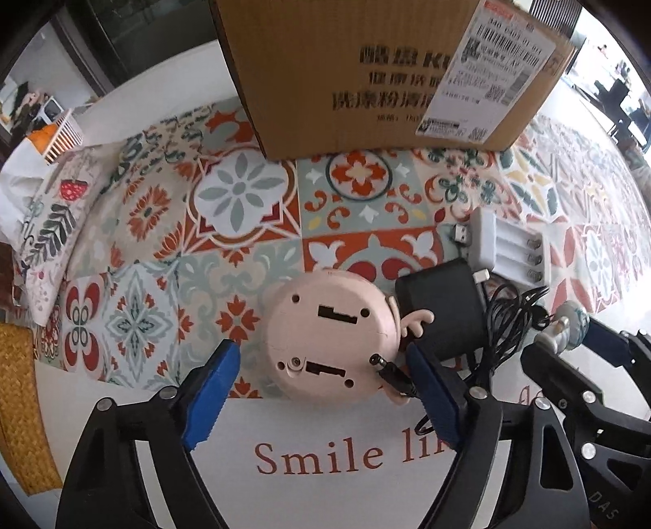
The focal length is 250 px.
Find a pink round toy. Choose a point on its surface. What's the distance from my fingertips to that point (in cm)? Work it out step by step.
Where the fingertips would meet: at (322, 342), depth ≈ 13.1 cm
Pink round toy: at (326, 320), depth ≈ 11.4 cm
Forward = object depth - fingertip depth = 11.4 - 13.1 = -1.7 cm
Right of the fingertips ≈ 0.2 cm
Down from the fingertips ≈ -1.5 cm
Distance = sqrt(forward^2 + right^2 + down^2) = sqrt((-1.7)^2 + 0.2^2 + (-1.5)^2) = 2.3 cm
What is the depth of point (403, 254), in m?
0.158
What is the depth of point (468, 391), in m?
0.070
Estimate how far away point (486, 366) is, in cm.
11.2
